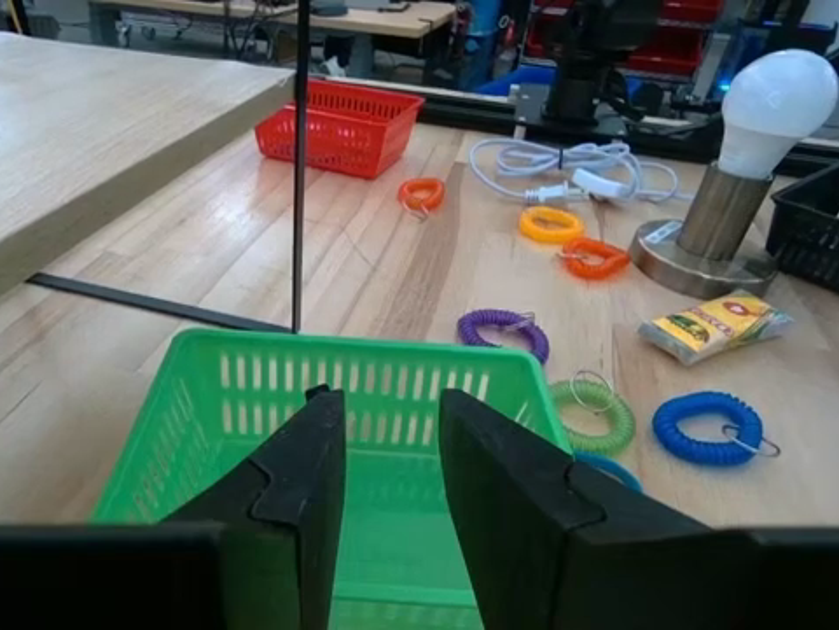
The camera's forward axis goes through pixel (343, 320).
<question>Suppose the fingertips of the gripper sit at the origin. Along the camera axes, x right, y down, z forward, where is the yellow printed packet, in cm?</question>
<answer>(22.2, -1.7, 23.0)</answer>
<question>The blue coil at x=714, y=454's position minus the fingertip position, in camera axes x right, y down, z forward, units of cm: what is it?</question>
<answer>(16.8, 4.5, 16.0)</answer>
